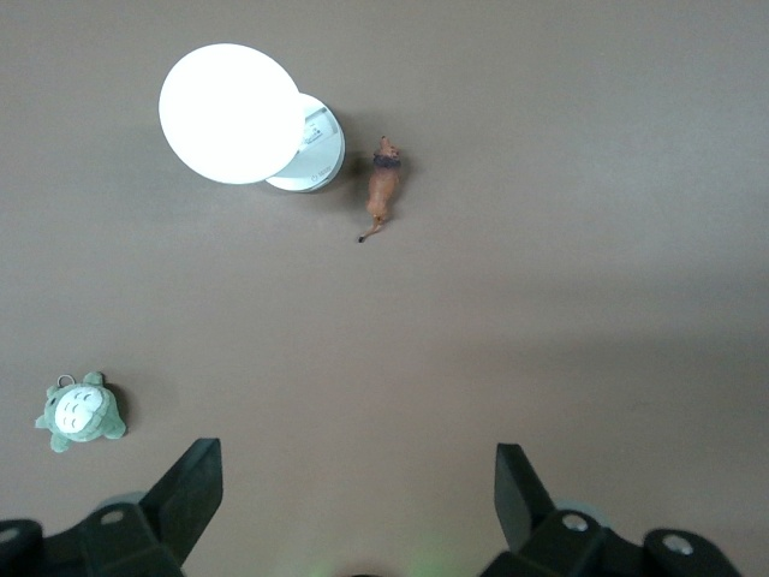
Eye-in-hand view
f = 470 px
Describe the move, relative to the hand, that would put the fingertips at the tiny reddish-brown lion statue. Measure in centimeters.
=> Right: 0.3 centimetres / up: 15.8 centimetres / forward: 40.3 centimetres.
